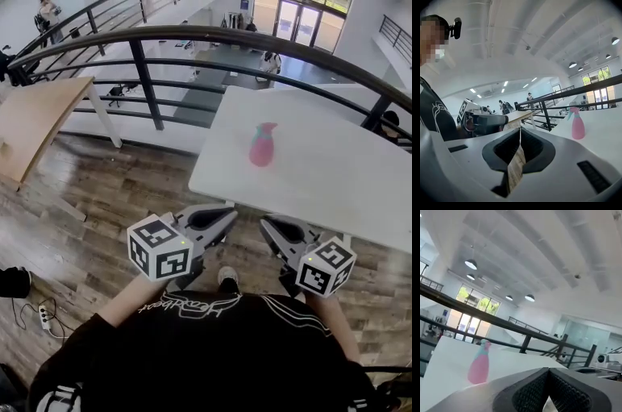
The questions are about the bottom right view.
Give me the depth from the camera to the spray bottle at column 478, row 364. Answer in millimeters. That's 372 millimeters.
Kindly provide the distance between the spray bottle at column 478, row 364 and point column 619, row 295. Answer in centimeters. Somewhere around 460.8 centimeters.
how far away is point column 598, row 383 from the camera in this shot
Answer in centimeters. Maybe 4.9 centimeters.
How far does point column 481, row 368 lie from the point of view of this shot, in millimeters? The depth is 373 millimeters.
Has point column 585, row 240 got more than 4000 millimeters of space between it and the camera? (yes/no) No
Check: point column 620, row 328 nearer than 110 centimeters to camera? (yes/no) No
